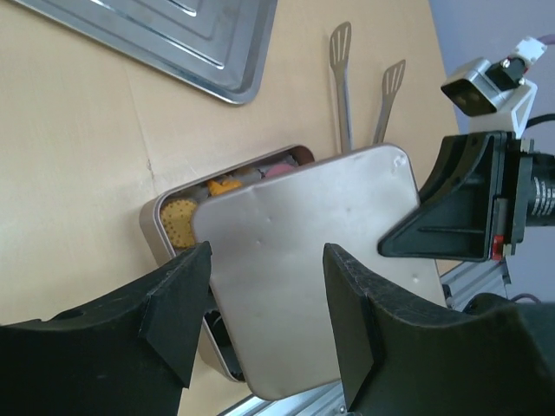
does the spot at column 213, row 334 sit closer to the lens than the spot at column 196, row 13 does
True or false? true
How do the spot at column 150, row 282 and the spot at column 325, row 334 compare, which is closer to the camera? the spot at column 150, row 282
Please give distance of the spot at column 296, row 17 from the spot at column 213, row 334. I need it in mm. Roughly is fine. 411 millimetres
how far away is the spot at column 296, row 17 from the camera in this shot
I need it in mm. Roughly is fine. 455 millimetres
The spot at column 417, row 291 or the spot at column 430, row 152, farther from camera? the spot at column 430, row 152
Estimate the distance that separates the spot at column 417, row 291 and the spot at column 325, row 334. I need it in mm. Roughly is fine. 83 millimetres
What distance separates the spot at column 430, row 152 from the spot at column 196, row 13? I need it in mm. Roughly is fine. 442 millimetres
